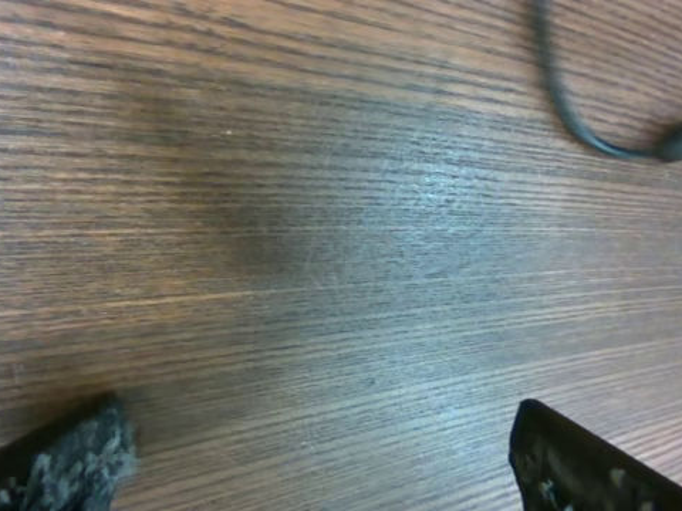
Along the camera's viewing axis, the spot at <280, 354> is 0.112 meters out.
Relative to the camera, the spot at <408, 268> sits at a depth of 0.125 meters.
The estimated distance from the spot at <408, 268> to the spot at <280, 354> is 0.041 meters.
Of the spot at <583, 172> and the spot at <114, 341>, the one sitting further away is the spot at <583, 172>.
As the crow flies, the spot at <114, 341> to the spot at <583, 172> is 0.145 meters.
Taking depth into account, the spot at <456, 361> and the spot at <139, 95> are 0.114 meters apart.
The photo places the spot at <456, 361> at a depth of 0.144 meters.
